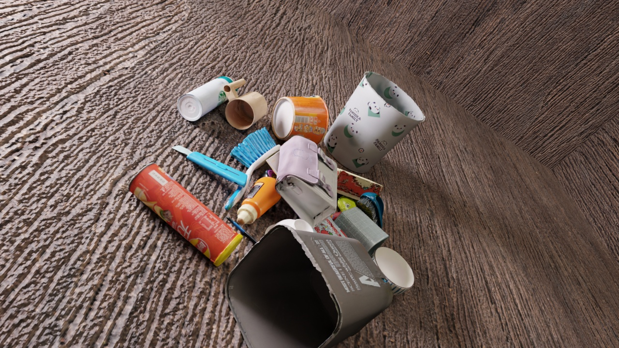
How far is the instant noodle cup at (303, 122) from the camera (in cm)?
127.1
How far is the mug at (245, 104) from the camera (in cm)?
119.4
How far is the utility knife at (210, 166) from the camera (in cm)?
96.5
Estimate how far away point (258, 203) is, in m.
0.925
